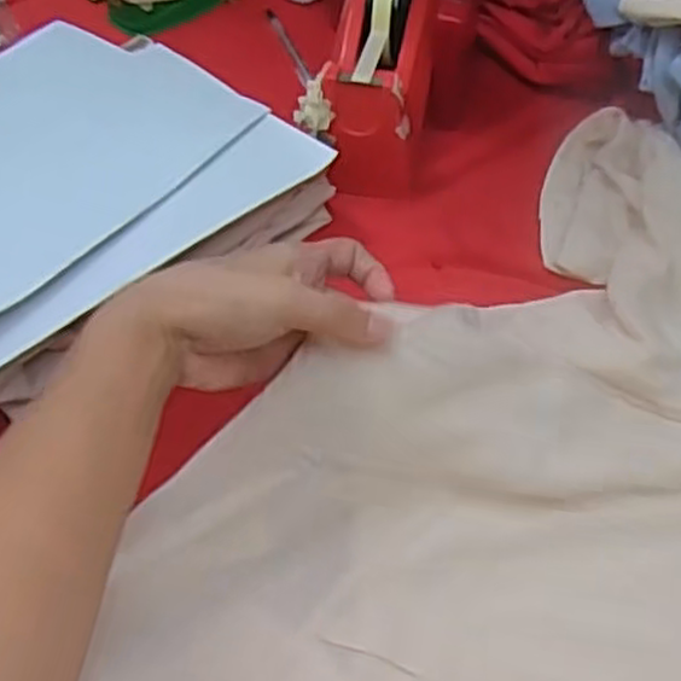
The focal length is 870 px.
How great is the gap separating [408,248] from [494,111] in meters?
0.17

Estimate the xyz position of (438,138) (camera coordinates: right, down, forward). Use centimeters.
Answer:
(7.6, -15.7, 66.4)

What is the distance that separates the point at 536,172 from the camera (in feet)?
2.04

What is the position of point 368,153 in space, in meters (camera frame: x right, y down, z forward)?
(0.019, -0.126, 0.581)

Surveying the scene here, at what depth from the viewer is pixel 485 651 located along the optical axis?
42.0 centimetres

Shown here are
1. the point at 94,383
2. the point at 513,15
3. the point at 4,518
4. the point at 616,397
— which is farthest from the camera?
the point at 513,15

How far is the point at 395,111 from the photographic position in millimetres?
565

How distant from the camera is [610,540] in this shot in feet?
1.45

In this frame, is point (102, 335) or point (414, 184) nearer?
point (102, 335)

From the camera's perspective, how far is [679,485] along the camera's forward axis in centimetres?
45.6

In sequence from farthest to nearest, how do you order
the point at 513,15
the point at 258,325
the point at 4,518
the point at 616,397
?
the point at 513,15
the point at 616,397
the point at 258,325
the point at 4,518

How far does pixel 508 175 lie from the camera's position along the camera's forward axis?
2.047 feet

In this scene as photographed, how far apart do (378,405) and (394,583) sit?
0.09 m

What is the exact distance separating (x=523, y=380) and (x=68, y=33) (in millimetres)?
437

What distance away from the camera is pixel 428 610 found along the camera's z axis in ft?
1.40

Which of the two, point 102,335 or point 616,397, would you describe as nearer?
point 102,335

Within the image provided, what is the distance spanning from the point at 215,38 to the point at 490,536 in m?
0.50

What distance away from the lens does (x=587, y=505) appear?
1.476 feet

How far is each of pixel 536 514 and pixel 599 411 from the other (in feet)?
0.24

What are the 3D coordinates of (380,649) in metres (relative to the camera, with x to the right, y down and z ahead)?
(0.019, 0.146, 0.421)

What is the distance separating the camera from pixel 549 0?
2.093 feet

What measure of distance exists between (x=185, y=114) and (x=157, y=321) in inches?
10.56
